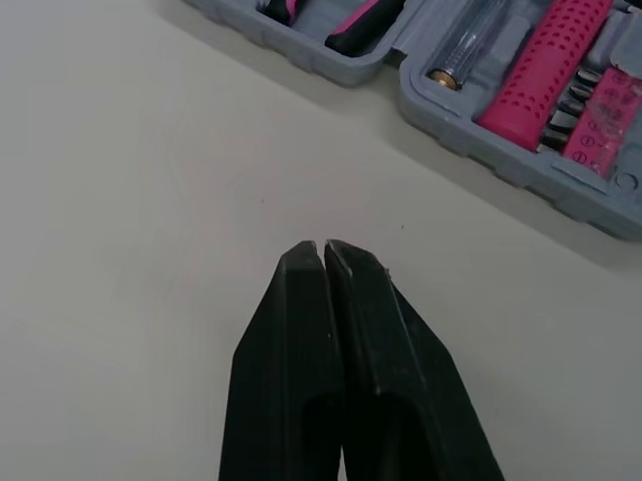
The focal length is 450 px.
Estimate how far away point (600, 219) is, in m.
0.17
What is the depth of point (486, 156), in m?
0.17
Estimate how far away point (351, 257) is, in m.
0.08
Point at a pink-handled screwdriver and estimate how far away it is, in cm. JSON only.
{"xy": [518, 112], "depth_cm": 17.5}
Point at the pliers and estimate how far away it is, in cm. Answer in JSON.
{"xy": [361, 354], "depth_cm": 6.3}
